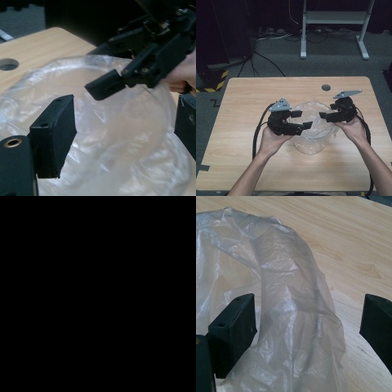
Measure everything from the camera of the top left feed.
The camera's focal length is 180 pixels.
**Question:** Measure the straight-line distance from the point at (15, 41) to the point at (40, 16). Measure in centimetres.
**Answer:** 187

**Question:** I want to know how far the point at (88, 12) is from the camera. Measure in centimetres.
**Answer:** 101

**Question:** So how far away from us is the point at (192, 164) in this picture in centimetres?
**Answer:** 33

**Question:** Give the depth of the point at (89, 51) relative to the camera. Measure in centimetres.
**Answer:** 55

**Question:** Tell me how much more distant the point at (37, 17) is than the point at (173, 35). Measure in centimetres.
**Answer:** 192

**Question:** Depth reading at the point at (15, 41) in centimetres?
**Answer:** 50

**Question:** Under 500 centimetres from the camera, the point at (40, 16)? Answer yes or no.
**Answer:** yes

